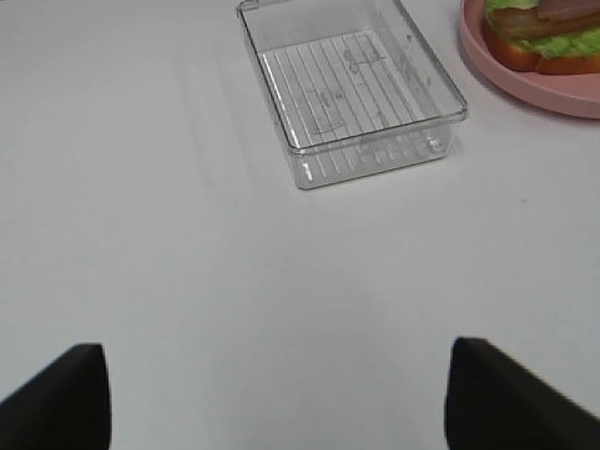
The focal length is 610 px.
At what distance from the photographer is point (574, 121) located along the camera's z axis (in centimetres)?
49.9

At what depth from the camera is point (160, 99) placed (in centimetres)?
53.3

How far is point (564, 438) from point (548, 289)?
1.136 feet

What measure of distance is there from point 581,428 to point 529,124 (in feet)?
1.479

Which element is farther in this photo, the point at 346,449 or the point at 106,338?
the point at 106,338

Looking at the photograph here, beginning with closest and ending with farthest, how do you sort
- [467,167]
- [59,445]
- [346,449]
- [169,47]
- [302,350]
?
[59,445]
[346,449]
[302,350]
[467,167]
[169,47]

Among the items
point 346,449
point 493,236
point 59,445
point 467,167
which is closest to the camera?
point 59,445

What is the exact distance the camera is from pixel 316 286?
1.354 ft

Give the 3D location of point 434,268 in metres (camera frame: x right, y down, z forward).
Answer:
(0.091, 0.029, 0.419)

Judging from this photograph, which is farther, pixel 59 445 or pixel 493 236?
pixel 493 236

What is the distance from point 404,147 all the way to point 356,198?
5.2 centimetres

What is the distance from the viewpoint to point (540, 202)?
451 mm

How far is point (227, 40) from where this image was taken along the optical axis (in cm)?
58.1

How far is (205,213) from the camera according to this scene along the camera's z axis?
45.5 cm

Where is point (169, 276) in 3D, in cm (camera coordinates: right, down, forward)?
(-9.0, 3.5, 42.2)

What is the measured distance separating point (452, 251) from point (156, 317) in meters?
0.205

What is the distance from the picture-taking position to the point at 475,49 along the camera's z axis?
521 mm

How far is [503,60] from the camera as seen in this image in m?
0.531

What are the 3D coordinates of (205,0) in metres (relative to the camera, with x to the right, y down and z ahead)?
(-0.096, -0.227, 0.621)

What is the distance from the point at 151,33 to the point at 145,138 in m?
0.146

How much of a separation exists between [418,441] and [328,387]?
5.8cm

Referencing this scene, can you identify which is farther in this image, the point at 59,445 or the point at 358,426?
the point at 358,426

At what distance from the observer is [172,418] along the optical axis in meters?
0.361
